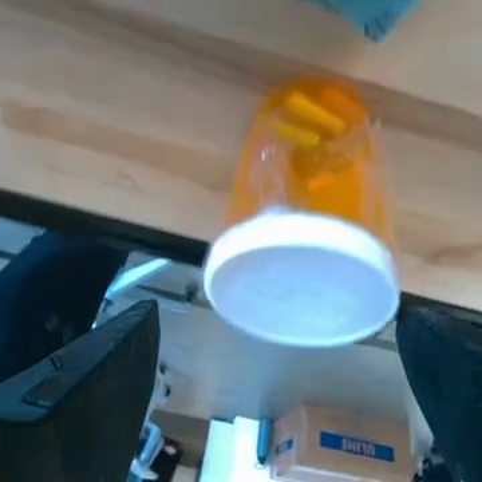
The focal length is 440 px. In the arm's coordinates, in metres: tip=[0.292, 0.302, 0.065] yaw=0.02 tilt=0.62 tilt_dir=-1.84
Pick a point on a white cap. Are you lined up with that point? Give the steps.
White cap: at (303, 281)
Going straight down, the gripper lands at: (285, 315)
Error right in the image ~ 0.003 m
Error up in the image ~ 0.015 m
Image right, in the arm's axes = (cos(yaw), sin(yaw)) = (cos(0.02), sin(0.02)) = (1.000, 0.020)
Image up, in the arm's axes = (-sin(yaw), cos(yaw)) = (-0.020, 1.000)
Move = error right * image right + error up * image up = 0.003 * (1.000, 0.020) + 0.015 * (-0.020, 1.000) = (0.003, 0.015) m
New position = tip + move = (0.292, 0.302) + (0.003, 0.015) = (0.295, 0.317) m
Distance to move = sqrt(0.003**2 + 0.015**2) = 0.015 m
Lined up (within 0.02 m)? 0.015 < 0.02, so yes
